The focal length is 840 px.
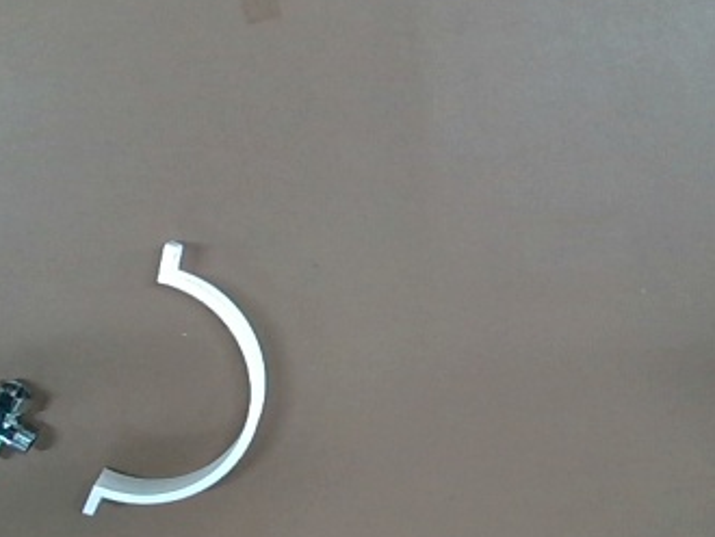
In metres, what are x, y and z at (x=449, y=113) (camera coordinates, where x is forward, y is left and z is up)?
(0.545, -0.059, 0.099)

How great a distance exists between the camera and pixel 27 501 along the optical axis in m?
0.576

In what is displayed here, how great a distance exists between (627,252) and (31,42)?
0.411 meters

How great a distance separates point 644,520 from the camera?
580 mm

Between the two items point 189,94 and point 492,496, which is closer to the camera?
point 189,94

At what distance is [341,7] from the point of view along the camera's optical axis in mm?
536

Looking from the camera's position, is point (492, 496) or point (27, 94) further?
point (492, 496)

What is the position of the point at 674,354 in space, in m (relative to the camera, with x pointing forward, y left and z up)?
(0.566, -0.212, -0.058)

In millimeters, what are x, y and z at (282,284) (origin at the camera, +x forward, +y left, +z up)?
(558, 50, -11)

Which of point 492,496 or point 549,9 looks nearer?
point 549,9

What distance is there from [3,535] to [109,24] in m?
0.360

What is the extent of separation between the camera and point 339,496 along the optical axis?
57.7cm

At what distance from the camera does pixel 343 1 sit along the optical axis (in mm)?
536

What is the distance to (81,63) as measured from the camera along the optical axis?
1.770ft

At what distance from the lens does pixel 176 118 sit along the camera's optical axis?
21.43 inches

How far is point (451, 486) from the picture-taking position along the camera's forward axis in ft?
1.891

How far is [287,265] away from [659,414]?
0.271 meters

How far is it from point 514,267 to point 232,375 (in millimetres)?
202

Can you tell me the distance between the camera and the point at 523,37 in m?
0.539

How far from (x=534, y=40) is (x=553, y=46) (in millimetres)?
13

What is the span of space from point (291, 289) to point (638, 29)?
0.277 meters
